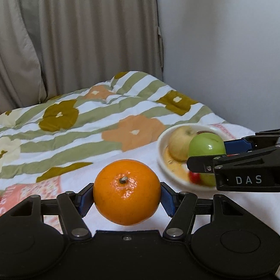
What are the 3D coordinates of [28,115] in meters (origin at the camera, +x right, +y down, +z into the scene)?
(-0.739, -0.180, 0.880)

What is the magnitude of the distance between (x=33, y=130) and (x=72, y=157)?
1.224 ft

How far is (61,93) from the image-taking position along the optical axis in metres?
1.159

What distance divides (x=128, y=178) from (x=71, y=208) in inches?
2.09

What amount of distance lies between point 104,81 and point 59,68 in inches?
15.97

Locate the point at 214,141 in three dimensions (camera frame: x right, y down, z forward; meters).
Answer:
(0.089, 0.001, 0.178)

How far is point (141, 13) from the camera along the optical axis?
1.054 meters

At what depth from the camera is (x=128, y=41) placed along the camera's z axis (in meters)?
1.194

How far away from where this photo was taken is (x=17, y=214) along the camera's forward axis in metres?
0.063

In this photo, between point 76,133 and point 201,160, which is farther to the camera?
point 76,133

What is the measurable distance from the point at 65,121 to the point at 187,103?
2.217ft

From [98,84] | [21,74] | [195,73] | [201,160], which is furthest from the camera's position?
[98,84]

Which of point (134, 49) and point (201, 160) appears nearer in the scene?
point (201, 160)

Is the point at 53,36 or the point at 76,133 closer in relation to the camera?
the point at 76,133

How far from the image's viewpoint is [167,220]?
24.5 centimetres

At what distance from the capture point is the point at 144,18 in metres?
1.094

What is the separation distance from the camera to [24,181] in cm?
52.1

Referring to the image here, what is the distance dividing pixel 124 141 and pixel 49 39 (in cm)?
94.5

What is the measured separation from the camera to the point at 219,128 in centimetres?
44.1

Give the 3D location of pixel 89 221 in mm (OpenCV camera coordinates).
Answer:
(-86, 141, 243)

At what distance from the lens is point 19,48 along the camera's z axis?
2.258ft

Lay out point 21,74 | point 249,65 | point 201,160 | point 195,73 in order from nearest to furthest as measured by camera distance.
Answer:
point 201,160 < point 249,65 < point 21,74 < point 195,73

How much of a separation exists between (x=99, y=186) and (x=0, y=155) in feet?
2.859
